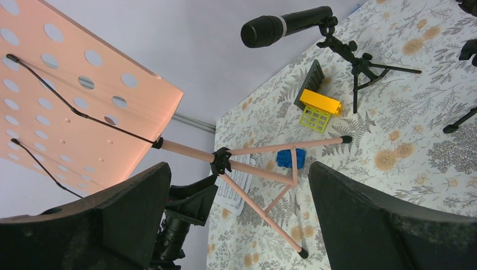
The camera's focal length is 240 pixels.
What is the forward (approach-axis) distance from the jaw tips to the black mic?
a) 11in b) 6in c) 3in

a) 11in

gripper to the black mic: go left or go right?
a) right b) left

a) right

